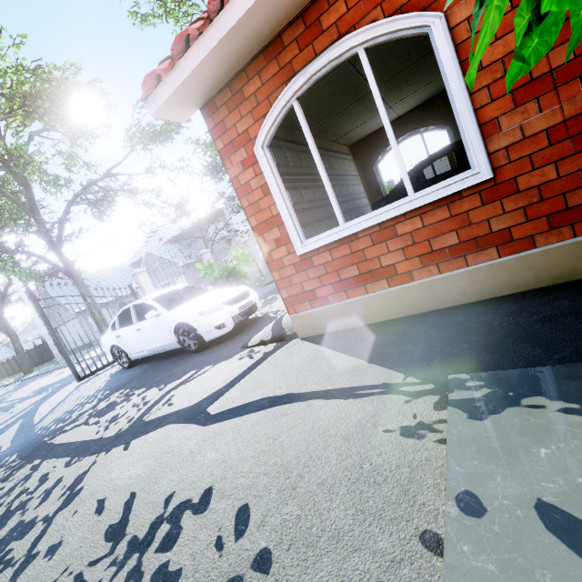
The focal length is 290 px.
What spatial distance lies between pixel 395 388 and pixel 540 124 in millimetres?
2279

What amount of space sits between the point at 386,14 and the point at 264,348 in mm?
3776

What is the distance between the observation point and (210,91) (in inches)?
129

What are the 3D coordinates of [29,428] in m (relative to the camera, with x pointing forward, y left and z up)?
(5.41, 4.86, -2.56)

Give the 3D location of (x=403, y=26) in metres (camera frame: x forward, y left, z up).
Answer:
(2.37, -0.91, 2.15)

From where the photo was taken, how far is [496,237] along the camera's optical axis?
2.56 meters

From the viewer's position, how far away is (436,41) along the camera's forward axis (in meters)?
2.30

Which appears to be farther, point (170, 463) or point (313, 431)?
point (170, 463)

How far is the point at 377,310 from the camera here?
3.29 m

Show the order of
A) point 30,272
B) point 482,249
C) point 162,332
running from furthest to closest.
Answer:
point 30,272 > point 162,332 > point 482,249

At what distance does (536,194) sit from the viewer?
7.70ft

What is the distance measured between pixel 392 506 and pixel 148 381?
493 cm

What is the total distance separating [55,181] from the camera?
1262 centimetres

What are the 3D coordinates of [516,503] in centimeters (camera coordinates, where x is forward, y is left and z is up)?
(92, -72, -67)

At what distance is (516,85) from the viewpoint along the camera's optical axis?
2.20 meters

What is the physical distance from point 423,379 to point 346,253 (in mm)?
1656

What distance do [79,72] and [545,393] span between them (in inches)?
695

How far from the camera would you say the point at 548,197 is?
2.32m

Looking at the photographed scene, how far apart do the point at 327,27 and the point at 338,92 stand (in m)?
2.26

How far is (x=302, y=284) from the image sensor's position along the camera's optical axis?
3.64 meters

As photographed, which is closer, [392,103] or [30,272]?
[392,103]

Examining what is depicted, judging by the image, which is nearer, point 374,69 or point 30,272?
point 374,69

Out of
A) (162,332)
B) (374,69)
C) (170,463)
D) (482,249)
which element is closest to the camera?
(170,463)
